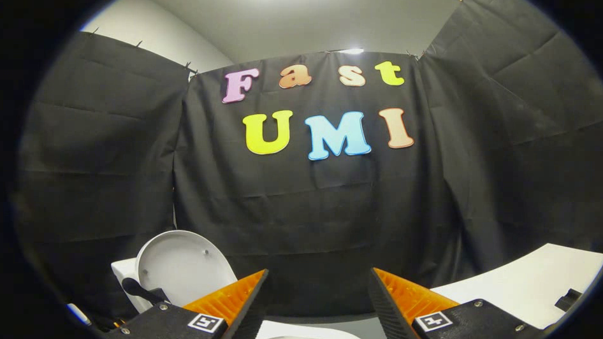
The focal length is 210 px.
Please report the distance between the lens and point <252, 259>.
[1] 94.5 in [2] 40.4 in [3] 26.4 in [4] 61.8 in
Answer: [2]
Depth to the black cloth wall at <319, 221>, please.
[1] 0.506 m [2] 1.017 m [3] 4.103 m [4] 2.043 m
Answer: [2]
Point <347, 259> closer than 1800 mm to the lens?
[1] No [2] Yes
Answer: [2]
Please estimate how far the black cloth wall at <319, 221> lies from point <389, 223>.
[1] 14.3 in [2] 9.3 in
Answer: [1]
